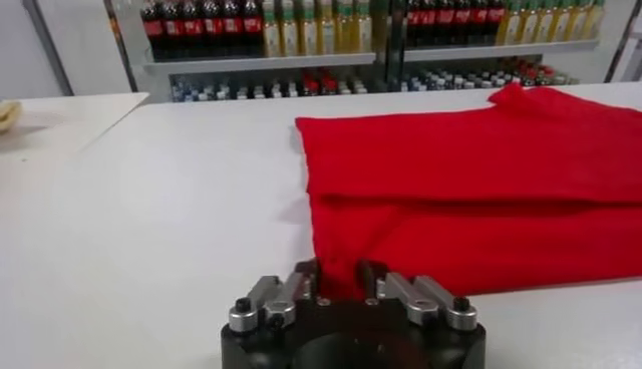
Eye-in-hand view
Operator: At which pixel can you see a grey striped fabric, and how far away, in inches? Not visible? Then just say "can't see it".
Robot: can't see it
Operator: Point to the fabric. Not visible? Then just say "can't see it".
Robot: (471, 202)
